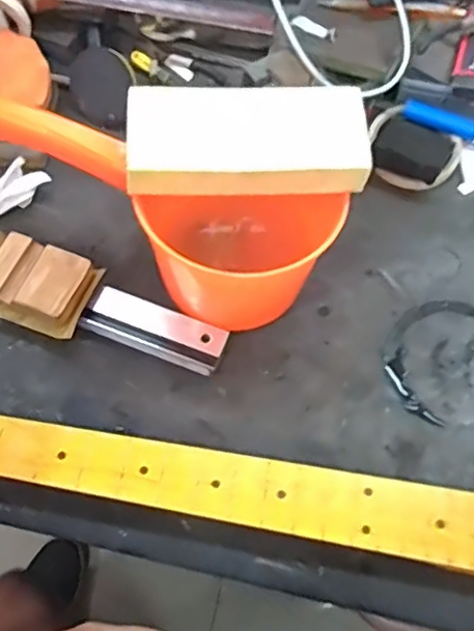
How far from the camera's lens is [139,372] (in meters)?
0.529

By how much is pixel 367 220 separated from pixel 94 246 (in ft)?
0.845

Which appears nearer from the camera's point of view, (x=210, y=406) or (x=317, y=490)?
(x=317, y=490)

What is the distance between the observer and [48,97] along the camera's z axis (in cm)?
61.0

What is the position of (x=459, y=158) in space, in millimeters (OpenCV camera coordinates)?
(219, -156, 630)

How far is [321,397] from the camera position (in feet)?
1.738

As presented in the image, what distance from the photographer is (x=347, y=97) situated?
46.2 centimetres

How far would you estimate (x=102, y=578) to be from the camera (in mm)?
1176

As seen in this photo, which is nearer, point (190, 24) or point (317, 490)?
point (317, 490)

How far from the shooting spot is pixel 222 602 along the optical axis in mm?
1135

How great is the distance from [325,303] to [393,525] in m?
0.191

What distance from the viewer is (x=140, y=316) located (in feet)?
1.901

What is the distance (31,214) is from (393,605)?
0.450 meters

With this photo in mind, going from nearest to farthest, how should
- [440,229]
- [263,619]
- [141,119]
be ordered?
[141,119] < [440,229] < [263,619]

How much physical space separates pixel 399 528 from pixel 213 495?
0.447ft

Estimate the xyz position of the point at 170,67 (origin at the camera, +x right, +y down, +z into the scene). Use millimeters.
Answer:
(-71, -264, 668)

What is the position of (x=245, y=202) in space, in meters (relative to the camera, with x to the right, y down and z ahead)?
(0.007, -0.097, 0.540)

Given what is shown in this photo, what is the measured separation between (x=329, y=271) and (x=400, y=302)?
2.68 inches

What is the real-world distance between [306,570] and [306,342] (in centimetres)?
18.0

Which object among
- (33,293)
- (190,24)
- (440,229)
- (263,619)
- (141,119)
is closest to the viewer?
(141,119)

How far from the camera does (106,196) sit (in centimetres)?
57.6

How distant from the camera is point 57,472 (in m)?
0.469
